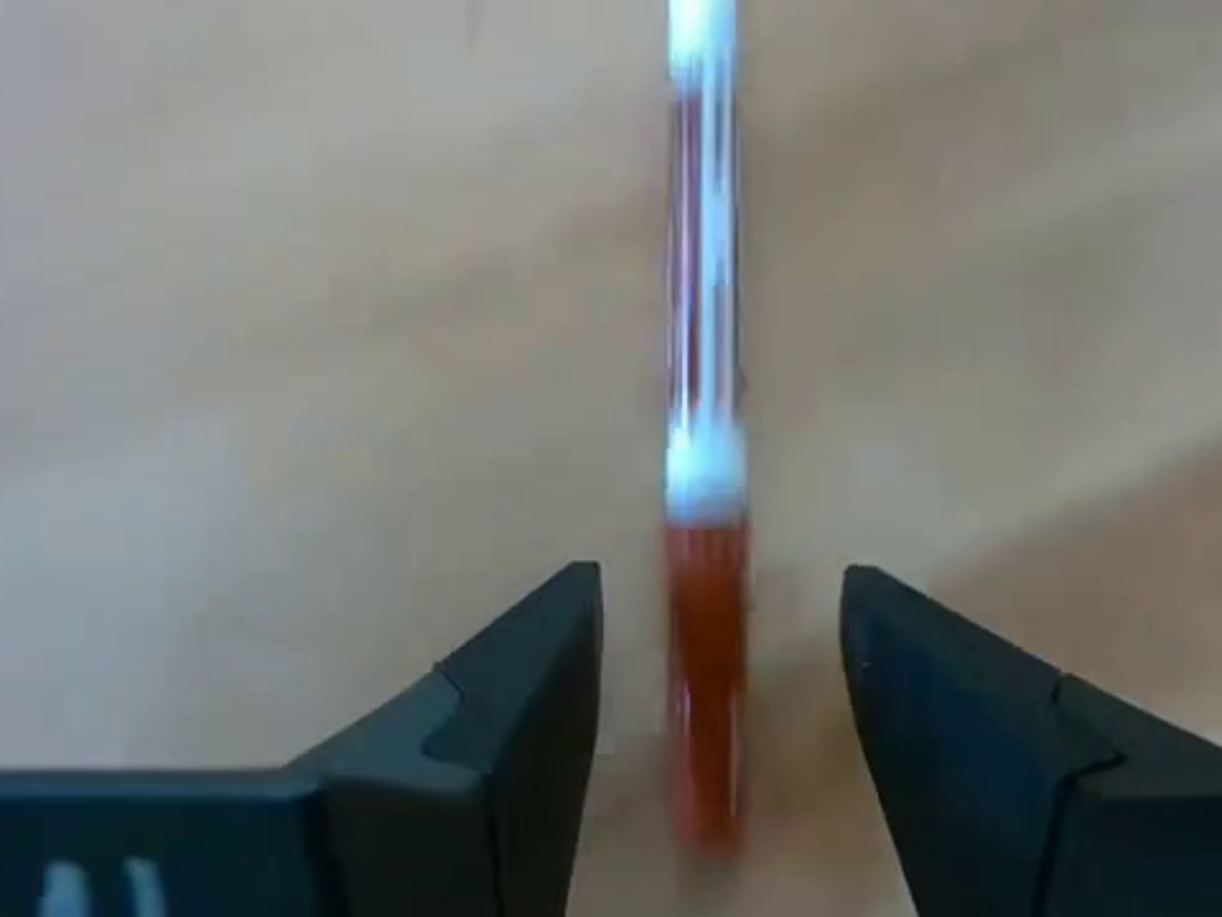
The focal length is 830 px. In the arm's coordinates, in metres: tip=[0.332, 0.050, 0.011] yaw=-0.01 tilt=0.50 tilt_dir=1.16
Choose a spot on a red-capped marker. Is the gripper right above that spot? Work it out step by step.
Red-capped marker: pixel (706, 510)
Going straight down, the gripper lands at: (724, 608)
Gap right in the image ≈ -0.003 m
Gap up in the image ≈ 0.013 m
Image right, in the arm's axes = (cos(yaw), sin(yaw)) = (cos(-0.01), sin(-0.01)) = (1.000, -0.010)
Image up, in the arm's axes = (-sin(yaw), cos(yaw)) = (0.010, 1.000)
Move = gap right * image right + gap up * image up = -0.003 * (1.000, -0.010) + 0.013 * (0.010, 1.000) = (-0.003, 0.013) m
Target = tip + move = (0.332, 0.050) + (-0.003, 0.013) = (0.329, 0.063) m
Distance to move = sqrt((-0.003)^2 + 0.013^2) = 0.013 m
Lined up (within 0.02 m)? 0.013 < 0.02, so yes
